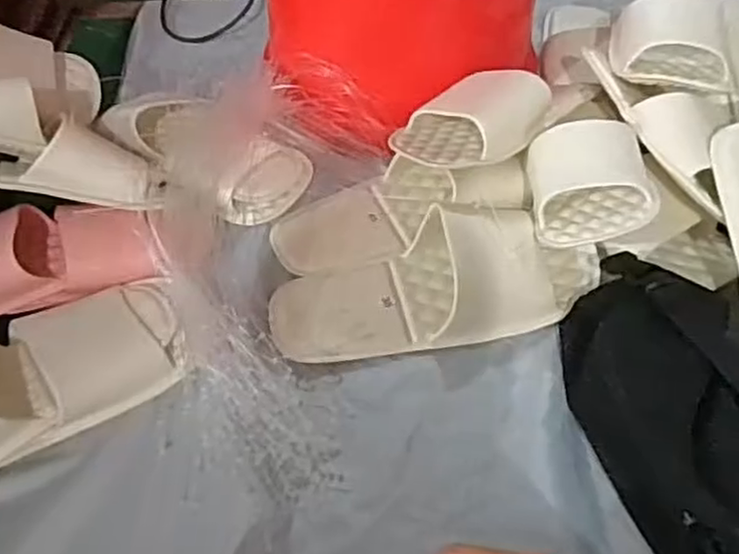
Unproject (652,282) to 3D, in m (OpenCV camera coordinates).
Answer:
(0.209, 0.004, 0.518)

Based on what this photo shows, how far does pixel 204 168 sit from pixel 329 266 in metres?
0.140

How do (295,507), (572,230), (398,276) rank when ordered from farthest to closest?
1. (398,276)
2. (572,230)
3. (295,507)

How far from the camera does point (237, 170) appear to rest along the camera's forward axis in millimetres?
623

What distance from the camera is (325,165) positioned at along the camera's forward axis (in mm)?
683

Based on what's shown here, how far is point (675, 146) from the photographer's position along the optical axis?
1.859ft

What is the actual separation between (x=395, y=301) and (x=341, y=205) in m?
0.122

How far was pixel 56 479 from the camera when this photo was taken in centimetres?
49.1

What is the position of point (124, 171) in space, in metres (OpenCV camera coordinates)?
(-0.200, -0.086, 0.573)

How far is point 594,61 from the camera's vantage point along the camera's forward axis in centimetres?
65.2

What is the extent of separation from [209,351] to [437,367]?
6.85 inches

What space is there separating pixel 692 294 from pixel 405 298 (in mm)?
218

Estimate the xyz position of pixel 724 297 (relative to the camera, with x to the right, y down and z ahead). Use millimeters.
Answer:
(269, 16, 533)

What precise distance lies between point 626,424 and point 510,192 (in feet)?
0.756

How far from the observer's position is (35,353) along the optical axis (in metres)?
0.499

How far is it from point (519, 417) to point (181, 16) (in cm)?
65.1

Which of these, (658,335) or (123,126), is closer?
(658,335)

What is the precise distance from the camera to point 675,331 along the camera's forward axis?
48.6cm

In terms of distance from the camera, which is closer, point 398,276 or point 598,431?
point 598,431

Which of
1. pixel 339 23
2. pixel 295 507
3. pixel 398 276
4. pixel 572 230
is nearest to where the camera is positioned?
pixel 295 507

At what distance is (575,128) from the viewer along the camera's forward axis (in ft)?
1.930

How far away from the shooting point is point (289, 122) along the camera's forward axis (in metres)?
0.685

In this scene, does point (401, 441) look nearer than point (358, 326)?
Yes
